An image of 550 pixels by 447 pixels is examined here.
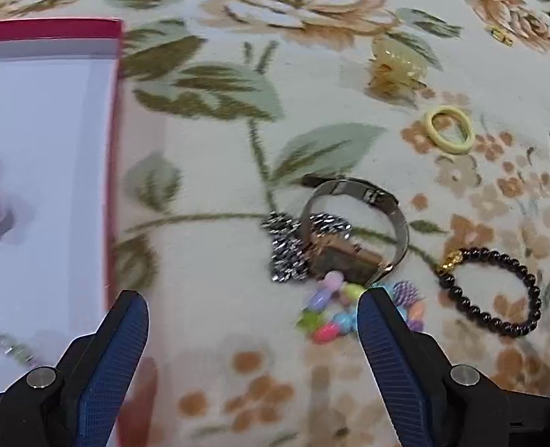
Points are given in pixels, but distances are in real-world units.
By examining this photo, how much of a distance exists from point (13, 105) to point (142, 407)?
0.176 meters

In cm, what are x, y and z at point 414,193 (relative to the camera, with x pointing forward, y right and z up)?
(22.8, 8.2, 1.7)

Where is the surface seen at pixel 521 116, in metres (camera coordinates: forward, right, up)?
(0.284, 0.206, 0.084)

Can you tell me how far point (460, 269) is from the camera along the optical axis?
21.0 cm

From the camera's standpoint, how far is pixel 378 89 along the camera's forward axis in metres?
0.258

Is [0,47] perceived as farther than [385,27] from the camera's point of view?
No

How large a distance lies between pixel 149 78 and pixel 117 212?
0.093 m

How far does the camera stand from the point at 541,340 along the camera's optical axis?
19.3cm

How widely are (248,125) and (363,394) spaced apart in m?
0.154

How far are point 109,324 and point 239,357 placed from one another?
84 millimetres

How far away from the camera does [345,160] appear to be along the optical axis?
0.745ft

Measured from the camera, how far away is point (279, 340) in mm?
175

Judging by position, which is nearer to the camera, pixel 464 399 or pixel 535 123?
pixel 464 399

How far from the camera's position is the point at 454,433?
0.218 ft

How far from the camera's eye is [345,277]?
189 millimetres

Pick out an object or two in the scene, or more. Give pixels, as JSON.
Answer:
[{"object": "red tray", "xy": [115, 162]}, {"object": "black bead bracelet", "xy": [491, 291]}]

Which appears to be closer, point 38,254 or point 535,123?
point 38,254

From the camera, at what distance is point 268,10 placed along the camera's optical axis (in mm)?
267
